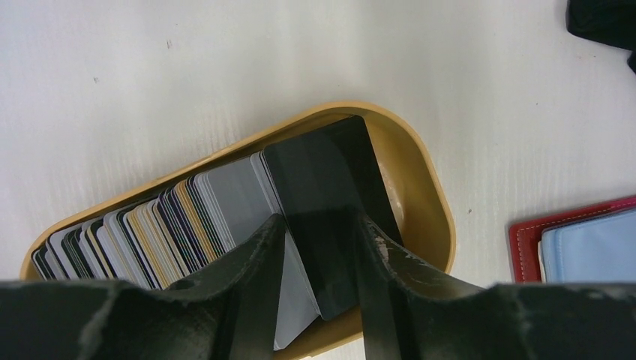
If the wooden tray located at (414,189) slid sideways at a constant speed, which way, right or left, would get it out of the photo later?
(a) right
(b) left
Answer: (b)
Does the wooden tray located at (414,189) come after or before the image centre in a right-to-left scan?
(a) after
(b) before
Answer: (b)
Which direction, left or right, would a camera pan that heads away from the black cloth located at (601,19)?
(a) left
(b) right
Answer: (a)
Should a person facing the camera turn right to look at the black cloth located at (601,19)?
(a) no
(b) yes
Answer: (a)
